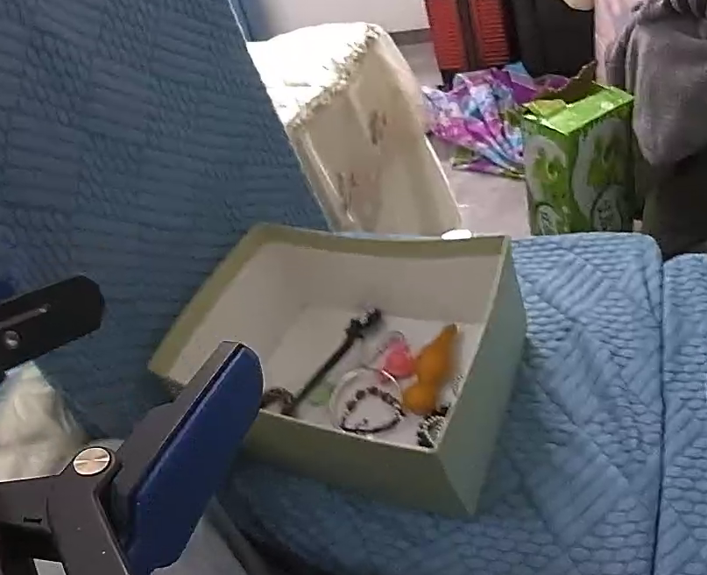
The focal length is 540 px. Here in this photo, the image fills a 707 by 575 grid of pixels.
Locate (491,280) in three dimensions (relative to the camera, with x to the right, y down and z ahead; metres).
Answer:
(0.104, -0.005, 0.399)

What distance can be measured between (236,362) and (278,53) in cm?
74.2

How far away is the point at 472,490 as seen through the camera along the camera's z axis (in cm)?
33.2

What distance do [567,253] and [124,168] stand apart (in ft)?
1.305

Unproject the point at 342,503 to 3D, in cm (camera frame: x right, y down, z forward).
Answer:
(-1.4, 15.8, 37.4)

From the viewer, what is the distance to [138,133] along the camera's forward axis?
0.387m

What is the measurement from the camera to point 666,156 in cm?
66.1

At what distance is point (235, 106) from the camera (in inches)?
18.76

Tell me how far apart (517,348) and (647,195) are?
60.8 centimetres

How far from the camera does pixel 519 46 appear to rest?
4.846 ft

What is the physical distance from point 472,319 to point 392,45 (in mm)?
591

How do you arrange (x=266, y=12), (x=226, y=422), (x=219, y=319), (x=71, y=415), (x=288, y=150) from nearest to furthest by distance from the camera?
(x=226, y=422), (x=71, y=415), (x=219, y=319), (x=288, y=150), (x=266, y=12)

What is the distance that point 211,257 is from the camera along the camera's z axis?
1.519 ft

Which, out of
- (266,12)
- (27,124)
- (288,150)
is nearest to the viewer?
(27,124)

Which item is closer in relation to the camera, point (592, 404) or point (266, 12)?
point (592, 404)

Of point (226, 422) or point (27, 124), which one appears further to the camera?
point (27, 124)

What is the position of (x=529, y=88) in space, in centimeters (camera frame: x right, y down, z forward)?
(49.6, -56.9, 140.4)

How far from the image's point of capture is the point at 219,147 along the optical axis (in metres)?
0.465

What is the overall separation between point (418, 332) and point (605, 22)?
2.893ft

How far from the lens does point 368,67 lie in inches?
30.62

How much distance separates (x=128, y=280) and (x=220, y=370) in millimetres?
323

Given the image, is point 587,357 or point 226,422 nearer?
point 226,422

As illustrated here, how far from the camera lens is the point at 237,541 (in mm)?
367
